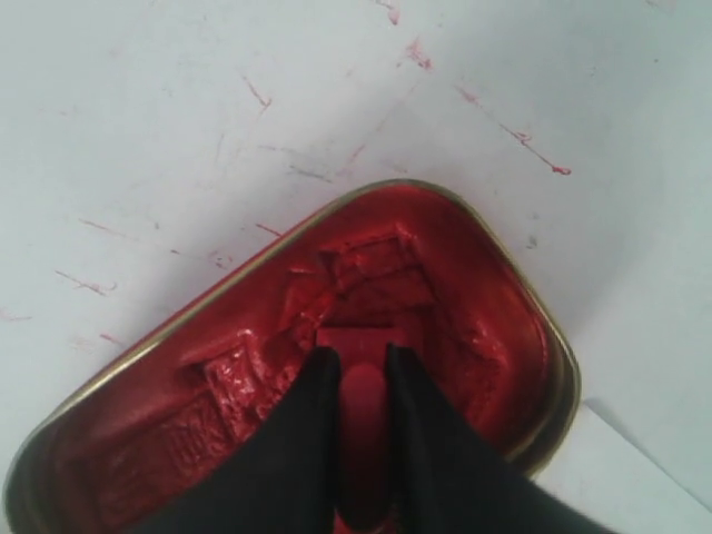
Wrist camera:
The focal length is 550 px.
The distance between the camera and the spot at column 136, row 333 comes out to 14 cm.
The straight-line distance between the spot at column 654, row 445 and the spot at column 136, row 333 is 14 cm.
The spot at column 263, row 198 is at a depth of 13 cm.
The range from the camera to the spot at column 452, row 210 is 13 cm.
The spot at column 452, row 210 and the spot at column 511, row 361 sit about 4 cm from each other.
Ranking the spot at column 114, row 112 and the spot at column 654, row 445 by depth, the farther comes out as the spot at column 654, row 445.
